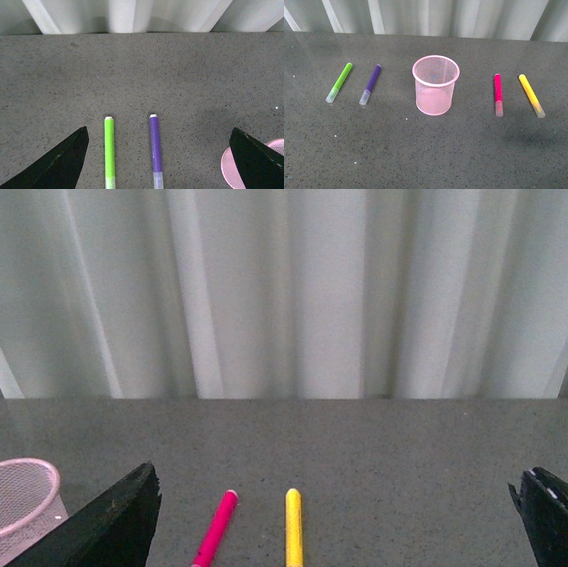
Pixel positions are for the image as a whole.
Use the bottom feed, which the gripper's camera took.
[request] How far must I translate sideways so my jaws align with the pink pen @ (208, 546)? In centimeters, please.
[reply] Close to 8.9 cm to the left.
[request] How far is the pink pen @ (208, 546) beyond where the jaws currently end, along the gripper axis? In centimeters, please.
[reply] 19.6 cm in the pointing direction.
